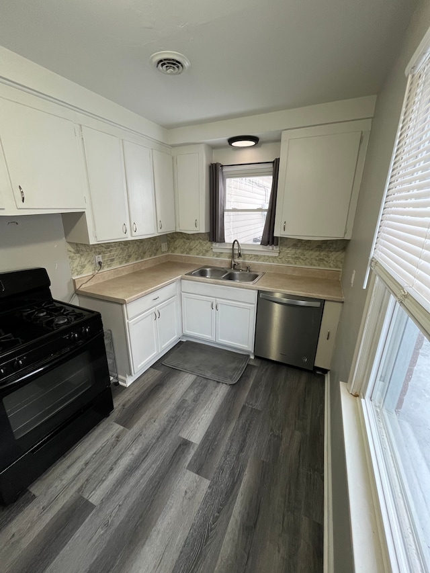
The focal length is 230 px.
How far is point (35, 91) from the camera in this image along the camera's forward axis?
1.51m

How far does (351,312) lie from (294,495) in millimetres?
1188

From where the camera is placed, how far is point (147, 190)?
99.7 inches

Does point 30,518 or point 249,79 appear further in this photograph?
point 249,79

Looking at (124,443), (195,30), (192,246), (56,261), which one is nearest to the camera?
(195,30)

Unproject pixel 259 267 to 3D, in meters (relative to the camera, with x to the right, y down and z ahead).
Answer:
(0.56, -0.24, 2.94)

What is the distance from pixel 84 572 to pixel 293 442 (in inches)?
53.5

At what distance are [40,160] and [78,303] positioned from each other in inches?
49.3

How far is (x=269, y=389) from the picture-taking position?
88.4 inches

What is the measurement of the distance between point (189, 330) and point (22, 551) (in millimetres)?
2025

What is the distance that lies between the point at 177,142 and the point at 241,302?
1943 millimetres

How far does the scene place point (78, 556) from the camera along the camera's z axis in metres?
1.15

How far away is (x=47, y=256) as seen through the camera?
2.00 metres

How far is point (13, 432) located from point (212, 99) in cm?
268

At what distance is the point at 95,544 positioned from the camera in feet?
3.92

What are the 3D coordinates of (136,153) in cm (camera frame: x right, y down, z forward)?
(-79, -132, 233)

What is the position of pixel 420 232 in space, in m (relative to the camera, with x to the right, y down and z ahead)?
(0.64, -0.17, 0.73)

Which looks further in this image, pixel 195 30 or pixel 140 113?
pixel 140 113

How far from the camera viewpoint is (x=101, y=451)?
1660 mm

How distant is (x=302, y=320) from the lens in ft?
7.54

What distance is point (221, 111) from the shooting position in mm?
2186

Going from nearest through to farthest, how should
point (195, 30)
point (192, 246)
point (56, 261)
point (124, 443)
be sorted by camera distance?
point (195, 30), point (124, 443), point (56, 261), point (192, 246)

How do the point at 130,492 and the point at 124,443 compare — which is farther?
the point at 124,443
